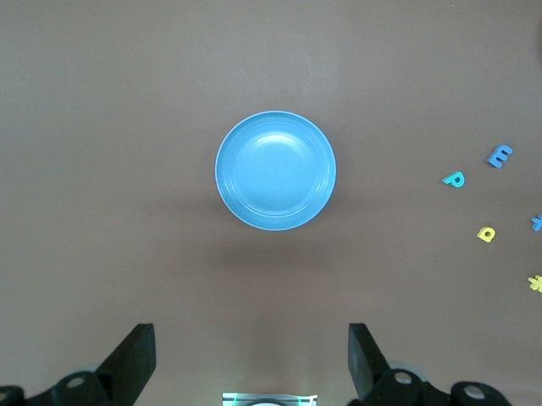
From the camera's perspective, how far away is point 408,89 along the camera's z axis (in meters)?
0.53

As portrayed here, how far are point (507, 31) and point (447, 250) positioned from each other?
0.37 meters

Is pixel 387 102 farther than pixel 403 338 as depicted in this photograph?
No

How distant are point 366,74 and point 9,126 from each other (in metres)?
0.59

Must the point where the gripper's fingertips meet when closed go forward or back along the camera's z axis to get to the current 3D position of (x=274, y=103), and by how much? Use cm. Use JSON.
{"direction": "forward", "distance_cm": 37.2}

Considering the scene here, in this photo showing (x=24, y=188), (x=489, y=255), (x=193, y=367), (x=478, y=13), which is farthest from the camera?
(x=193, y=367)

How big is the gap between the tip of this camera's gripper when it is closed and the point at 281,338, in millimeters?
512

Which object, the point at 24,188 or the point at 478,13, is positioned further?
the point at 24,188

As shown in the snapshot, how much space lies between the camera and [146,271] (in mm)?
602

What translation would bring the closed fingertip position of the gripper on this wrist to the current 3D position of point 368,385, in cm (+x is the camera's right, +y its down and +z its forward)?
(4.6, 0.5, -4.3)

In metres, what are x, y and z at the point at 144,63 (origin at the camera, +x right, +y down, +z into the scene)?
(-0.206, -0.229, 0.519)

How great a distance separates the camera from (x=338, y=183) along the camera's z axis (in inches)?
22.33

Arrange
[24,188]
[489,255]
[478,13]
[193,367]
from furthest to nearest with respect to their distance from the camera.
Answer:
1. [193,367]
2. [489,255]
3. [24,188]
4. [478,13]

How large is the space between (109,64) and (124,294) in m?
0.40

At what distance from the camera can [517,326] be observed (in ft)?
2.09

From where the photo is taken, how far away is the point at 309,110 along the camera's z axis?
0.54m

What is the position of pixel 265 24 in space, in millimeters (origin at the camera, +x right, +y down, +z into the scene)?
(-13, -284, 508)

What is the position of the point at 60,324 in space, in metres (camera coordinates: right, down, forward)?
(-0.410, 0.227, 0.625)

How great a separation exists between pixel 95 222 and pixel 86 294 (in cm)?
14.6

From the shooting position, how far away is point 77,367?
0.65 metres

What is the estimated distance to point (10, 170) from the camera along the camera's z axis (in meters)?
0.56

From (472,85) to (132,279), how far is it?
2.230 feet

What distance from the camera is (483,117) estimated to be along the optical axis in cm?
54.4

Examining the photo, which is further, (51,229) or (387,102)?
(51,229)

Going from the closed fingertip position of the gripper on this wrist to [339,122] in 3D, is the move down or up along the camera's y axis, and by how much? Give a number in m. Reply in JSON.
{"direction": "up", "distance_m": 0.202}

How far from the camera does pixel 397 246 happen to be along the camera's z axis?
1.951 ft

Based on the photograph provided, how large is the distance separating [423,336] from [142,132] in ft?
2.11
